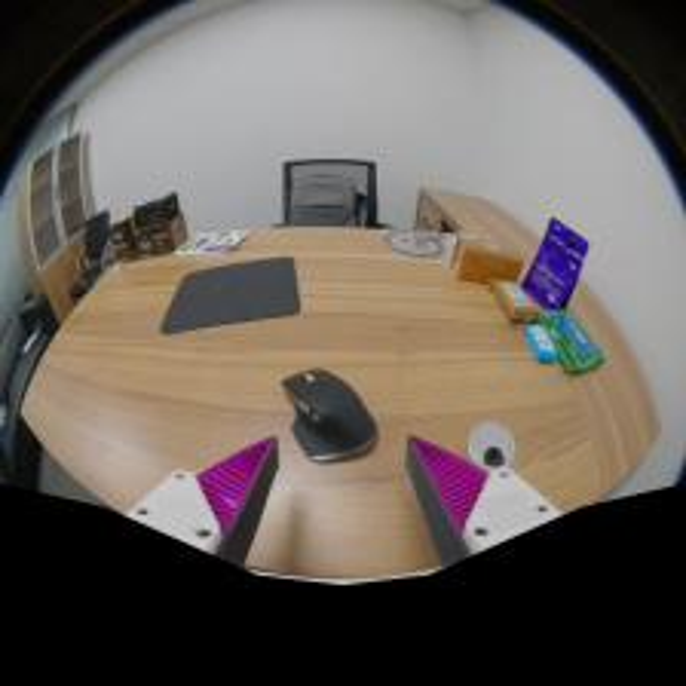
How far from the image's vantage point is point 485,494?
0.274ft

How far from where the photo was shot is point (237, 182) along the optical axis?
1.517 m

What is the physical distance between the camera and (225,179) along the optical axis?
4.884ft

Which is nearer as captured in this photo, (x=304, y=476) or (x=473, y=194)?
(x=304, y=476)

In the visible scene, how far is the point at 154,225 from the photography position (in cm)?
54.5

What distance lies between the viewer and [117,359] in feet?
1.104

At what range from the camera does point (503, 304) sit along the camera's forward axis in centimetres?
44.6

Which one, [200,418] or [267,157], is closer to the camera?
[200,418]

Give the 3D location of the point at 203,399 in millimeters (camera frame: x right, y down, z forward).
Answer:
(-178, 73, 303)

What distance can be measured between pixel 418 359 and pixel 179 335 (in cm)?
37.7

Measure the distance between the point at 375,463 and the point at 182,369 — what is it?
29.0cm

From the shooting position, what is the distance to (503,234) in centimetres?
80.8

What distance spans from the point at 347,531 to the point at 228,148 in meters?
2.021

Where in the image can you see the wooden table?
[399,323]

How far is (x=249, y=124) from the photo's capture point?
1.212 meters

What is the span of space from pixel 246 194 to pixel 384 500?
1.948 meters

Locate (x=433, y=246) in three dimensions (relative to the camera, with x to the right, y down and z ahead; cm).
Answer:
(23.2, -24.7, 63.6)

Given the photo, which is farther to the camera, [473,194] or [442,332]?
[473,194]
